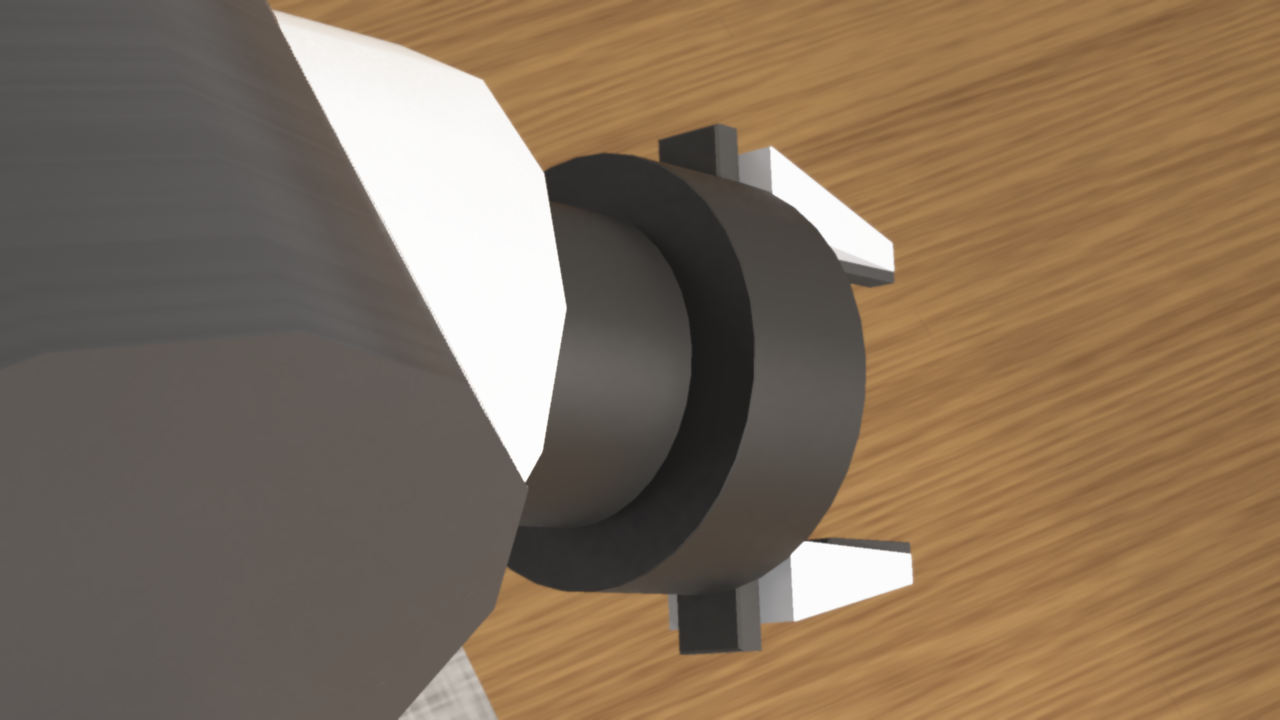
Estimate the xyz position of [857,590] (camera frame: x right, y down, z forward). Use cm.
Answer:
(3.8, 4.0, 37.2)

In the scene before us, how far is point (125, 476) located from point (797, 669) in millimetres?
1505

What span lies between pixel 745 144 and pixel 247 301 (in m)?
1.803

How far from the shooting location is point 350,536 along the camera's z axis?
22.6cm

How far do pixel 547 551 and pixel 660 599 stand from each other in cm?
137.9

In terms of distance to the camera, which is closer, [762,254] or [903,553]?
[762,254]

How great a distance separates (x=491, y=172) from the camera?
0.273 metres

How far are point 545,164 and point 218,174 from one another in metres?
1.768

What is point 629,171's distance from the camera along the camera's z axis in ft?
1.104

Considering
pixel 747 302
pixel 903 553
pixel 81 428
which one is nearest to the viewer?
pixel 81 428

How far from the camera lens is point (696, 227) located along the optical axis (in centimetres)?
32.6

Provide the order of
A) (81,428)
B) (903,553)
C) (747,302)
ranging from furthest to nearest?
1. (903,553)
2. (747,302)
3. (81,428)

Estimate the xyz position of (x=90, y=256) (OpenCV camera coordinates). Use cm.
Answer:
(-4.9, -0.9, 19.0)

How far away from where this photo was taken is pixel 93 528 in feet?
0.666

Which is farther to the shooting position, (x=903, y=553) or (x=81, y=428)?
(x=903, y=553)

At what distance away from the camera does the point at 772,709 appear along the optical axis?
165.6 cm

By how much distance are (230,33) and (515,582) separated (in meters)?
1.503

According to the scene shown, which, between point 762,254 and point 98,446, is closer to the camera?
point 98,446

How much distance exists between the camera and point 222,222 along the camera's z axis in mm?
200

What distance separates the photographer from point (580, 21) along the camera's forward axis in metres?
2.066

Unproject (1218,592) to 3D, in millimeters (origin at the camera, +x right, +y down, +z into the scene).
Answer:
(467, 188, 1720)

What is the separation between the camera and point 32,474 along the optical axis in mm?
192
